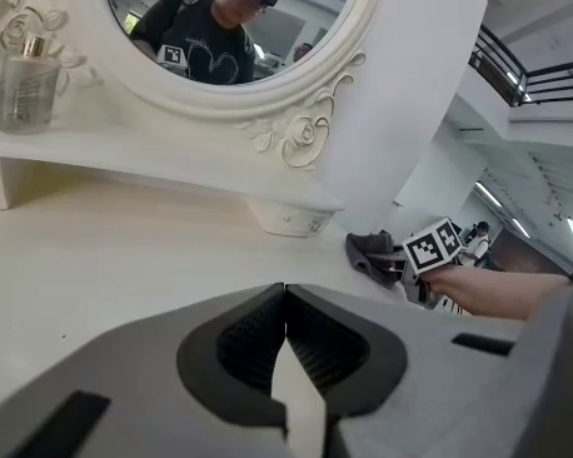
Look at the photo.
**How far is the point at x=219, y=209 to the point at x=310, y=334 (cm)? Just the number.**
29.6

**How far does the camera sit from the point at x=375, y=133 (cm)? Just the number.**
46.8

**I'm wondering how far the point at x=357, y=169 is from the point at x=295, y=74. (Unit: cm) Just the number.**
34.9

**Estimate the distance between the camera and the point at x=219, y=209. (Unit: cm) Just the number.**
33.9

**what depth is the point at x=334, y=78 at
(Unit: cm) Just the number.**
30.5

